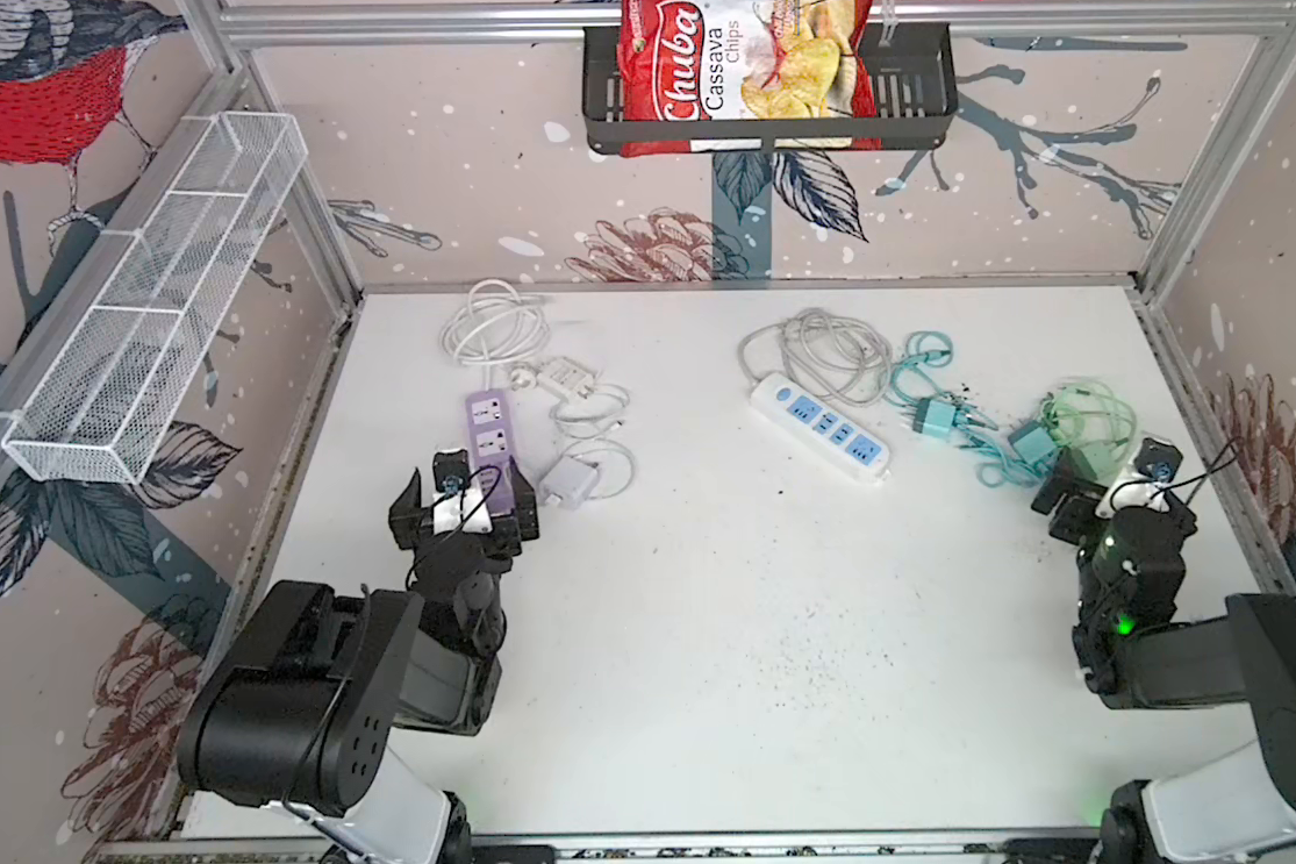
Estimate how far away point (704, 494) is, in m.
1.015
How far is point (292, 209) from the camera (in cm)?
115.0
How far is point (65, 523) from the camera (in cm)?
74.8
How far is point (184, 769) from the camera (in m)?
0.454
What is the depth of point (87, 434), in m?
0.696
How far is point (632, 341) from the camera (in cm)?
118.5
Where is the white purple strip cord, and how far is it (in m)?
(505, 327), 1.187 m
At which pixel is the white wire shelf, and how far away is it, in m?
(109, 391), 0.724 m
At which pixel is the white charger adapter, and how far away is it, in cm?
(567, 372), 111.1 cm
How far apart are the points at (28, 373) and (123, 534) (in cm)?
22.1
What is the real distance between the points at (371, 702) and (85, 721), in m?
0.488
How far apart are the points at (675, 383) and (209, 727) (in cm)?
72.2
